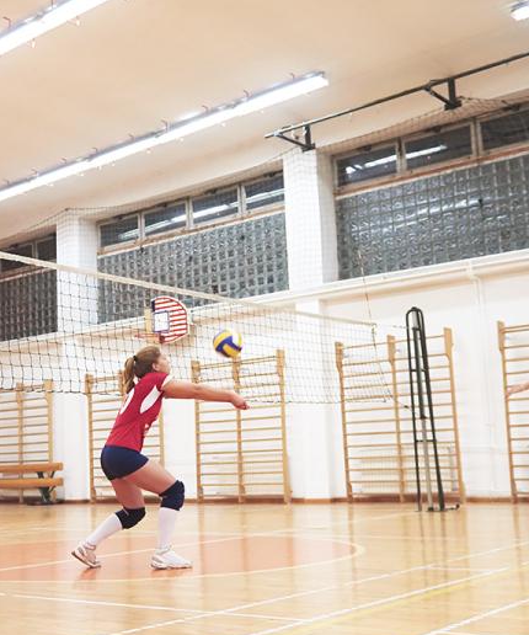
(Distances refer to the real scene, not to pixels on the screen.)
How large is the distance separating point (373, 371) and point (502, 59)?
15.2ft

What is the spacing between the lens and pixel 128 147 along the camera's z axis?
1341 centimetres

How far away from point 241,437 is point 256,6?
6.91m

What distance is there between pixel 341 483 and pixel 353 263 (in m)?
3.38

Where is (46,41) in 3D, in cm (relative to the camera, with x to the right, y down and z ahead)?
(-262, -331, 1021)

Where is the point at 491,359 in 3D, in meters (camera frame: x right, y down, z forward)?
(3.10, 0.58, 11.61)

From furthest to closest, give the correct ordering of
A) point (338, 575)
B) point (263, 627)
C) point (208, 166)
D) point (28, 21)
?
point (208, 166) → point (28, 21) → point (338, 575) → point (263, 627)

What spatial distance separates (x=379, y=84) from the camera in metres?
11.9

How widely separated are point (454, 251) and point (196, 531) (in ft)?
19.5

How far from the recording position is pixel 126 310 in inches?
611

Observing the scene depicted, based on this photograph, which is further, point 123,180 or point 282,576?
point 123,180

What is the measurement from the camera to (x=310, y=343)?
43.0 feet

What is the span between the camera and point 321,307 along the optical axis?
13124mm

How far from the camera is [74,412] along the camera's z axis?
1624 centimetres

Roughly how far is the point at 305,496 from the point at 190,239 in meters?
5.09

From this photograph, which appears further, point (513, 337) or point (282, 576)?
point (513, 337)

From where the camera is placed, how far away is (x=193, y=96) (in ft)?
39.4

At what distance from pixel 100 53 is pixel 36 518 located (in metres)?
6.29

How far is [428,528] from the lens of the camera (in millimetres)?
7658

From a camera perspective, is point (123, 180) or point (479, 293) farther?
point (123, 180)

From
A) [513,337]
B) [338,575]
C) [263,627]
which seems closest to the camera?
[263,627]

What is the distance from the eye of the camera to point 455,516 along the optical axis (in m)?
9.01

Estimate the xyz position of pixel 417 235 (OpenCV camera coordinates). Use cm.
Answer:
(226, -121, 1261)
